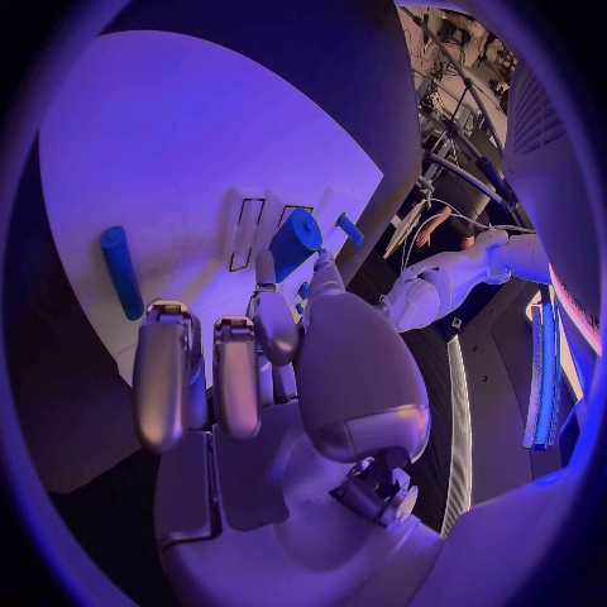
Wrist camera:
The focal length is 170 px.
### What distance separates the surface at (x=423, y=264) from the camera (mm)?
310 mm.

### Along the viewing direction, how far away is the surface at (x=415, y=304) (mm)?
283 mm.

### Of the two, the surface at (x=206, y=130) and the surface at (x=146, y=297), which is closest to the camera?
The surface at (x=206, y=130).

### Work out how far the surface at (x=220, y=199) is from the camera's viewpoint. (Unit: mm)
99 mm.

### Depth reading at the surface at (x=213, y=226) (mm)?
108 mm.

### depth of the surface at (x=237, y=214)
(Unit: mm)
107 mm.

